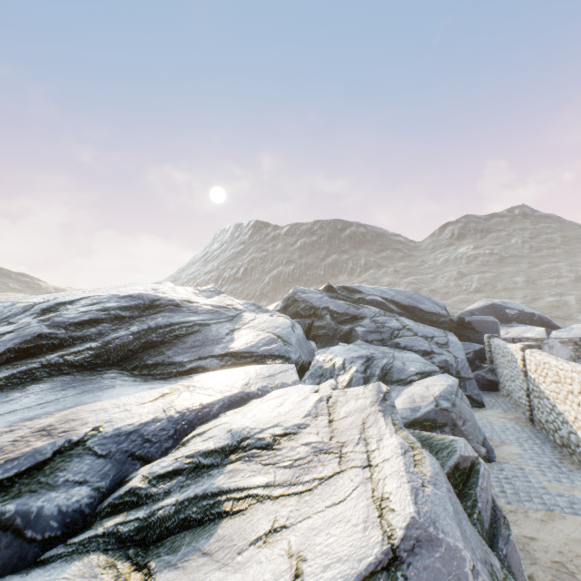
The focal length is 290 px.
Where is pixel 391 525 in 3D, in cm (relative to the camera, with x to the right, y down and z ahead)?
(87, 202, 250)

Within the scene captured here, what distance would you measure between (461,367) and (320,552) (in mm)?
15183

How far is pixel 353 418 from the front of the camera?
442 cm

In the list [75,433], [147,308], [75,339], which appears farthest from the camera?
[147,308]

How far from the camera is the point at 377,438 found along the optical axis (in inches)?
150

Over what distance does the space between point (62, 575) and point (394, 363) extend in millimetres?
11516

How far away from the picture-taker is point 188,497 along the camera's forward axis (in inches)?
144

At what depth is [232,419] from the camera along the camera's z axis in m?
5.19

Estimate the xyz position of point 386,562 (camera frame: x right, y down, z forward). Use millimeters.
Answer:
(741, 2104, 2248)

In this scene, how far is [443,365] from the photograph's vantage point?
1488 centimetres

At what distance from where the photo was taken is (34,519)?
146 inches

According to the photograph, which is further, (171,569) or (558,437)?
(558,437)

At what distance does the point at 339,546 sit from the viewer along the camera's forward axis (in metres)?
2.48

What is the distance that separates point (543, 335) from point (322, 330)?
49.2ft

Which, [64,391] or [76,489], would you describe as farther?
[64,391]

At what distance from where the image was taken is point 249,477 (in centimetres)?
370

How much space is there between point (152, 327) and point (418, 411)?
31.2 feet

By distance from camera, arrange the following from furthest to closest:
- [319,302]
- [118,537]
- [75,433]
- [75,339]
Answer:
1. [319,302]
2. [75,339]
3. [75,433]
4. [118,537]

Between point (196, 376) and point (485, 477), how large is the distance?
286 inches

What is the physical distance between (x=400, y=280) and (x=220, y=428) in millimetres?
77095

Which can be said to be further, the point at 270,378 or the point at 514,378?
the point at 514,378

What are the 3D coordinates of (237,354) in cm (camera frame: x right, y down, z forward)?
(-186, 224, 1016)

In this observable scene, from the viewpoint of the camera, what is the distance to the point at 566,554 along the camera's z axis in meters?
5.57
